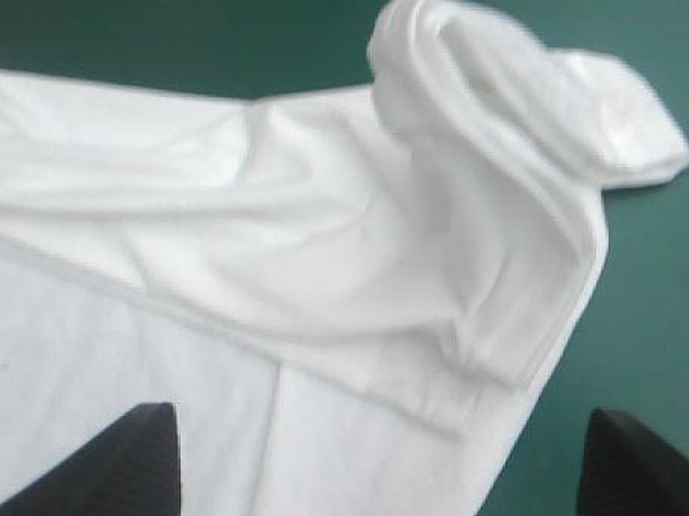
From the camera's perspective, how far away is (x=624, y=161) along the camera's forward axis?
324 millimetres

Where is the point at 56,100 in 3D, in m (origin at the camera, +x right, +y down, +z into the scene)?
(-0.146, -0.080, 0.390)

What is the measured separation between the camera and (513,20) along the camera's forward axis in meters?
0.347

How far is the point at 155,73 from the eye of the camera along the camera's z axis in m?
0.385

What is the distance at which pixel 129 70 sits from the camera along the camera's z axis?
1.273ft

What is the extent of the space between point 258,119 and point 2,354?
16.9cm

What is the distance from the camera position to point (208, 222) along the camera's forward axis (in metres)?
0.351

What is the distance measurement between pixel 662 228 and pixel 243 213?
18.4cm

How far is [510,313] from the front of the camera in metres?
0.305

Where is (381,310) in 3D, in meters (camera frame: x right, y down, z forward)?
(0.016, 0.023, 0.323)

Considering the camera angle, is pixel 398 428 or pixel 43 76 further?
pixel 43 76

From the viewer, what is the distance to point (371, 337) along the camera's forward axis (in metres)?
0.322

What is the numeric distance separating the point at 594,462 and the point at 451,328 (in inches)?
7.89

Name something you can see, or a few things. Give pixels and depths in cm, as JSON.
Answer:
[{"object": "small roll", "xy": [527, 87], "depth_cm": 33.9}]

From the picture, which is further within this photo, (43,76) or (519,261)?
(43,76)

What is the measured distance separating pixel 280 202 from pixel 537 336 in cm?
12.7

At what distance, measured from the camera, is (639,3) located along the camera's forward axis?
0.336 meters
